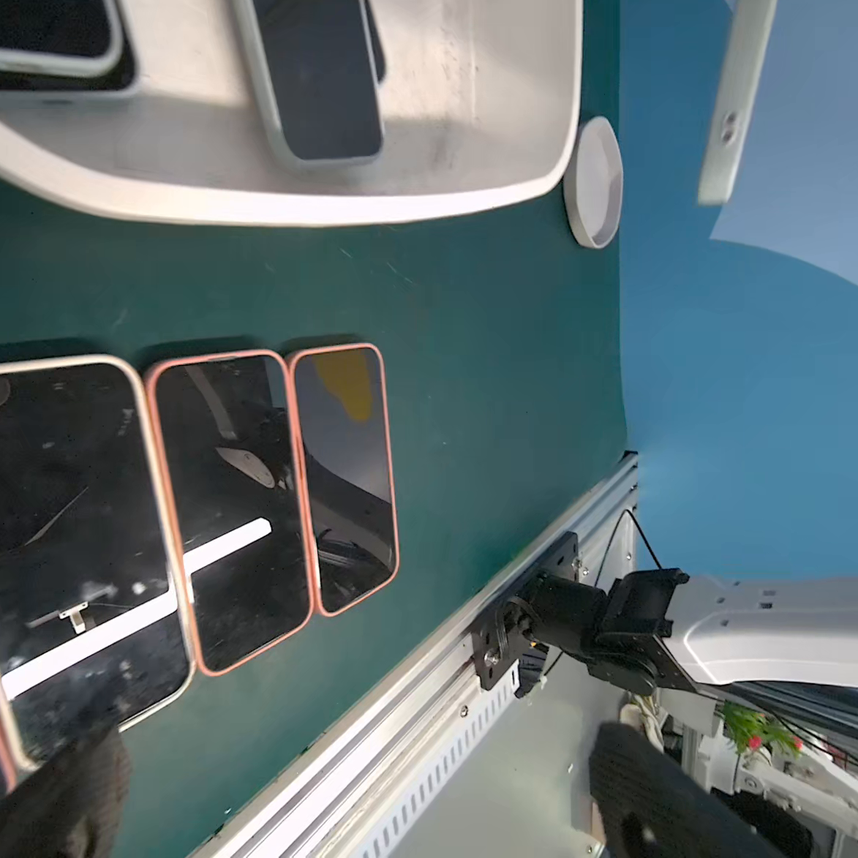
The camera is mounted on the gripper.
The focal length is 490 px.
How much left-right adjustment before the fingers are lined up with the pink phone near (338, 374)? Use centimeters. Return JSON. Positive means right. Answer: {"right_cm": -1.4}
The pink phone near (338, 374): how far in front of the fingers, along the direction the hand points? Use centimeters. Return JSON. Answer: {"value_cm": 21.2}
